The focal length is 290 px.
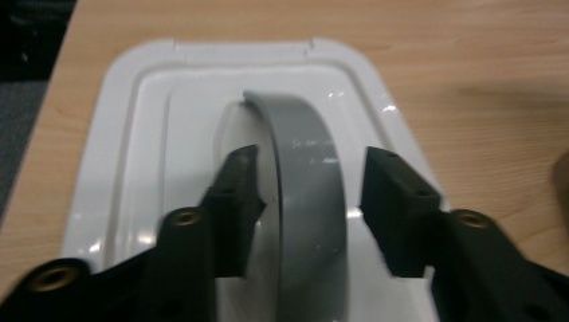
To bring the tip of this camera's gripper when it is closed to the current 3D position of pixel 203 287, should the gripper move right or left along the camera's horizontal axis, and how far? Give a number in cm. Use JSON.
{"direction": "left", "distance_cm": 2.4}

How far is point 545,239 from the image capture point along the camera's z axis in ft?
0.502

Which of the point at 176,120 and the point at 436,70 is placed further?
the point at 436,70

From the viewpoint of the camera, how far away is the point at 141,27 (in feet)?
0.702

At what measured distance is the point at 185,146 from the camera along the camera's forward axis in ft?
0.518

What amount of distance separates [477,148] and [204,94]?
174mm

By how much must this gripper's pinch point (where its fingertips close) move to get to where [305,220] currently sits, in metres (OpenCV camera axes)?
(-0.004, 0.009, -0.032)

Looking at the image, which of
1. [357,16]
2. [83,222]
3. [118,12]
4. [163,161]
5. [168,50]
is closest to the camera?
[83,222]

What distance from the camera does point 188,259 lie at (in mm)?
58

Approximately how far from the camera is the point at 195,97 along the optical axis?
176 mm

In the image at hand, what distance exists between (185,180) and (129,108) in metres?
0.056

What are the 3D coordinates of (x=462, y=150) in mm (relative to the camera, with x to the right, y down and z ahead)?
(111, -6, 181)

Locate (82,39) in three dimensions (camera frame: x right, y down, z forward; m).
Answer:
(-0.139, -0.084, 0.199)

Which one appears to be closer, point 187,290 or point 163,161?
point 187,290

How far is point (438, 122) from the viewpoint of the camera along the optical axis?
0.631ft

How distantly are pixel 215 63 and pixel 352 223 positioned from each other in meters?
0.129

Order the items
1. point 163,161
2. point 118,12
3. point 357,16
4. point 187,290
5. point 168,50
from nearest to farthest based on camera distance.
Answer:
point 187,290 → point 163,161 → point 168,50 → point 118,12 → point 357,16

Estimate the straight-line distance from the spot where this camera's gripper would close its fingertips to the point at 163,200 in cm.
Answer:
7.4

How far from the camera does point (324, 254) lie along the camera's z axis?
0.082m

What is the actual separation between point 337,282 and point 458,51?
24.1 centimetres

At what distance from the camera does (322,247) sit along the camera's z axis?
8.2 centimetres

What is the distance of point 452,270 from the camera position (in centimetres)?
6.3

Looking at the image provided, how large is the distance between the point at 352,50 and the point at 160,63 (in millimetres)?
131

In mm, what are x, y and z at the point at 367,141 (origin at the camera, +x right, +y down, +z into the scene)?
(50, -12, 176)

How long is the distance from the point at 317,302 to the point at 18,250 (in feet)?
0.417

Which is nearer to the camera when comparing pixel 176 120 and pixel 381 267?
pixel 381 267

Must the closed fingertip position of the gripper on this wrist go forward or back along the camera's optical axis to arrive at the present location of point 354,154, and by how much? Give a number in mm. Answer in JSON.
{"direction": "forward", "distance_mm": 56}
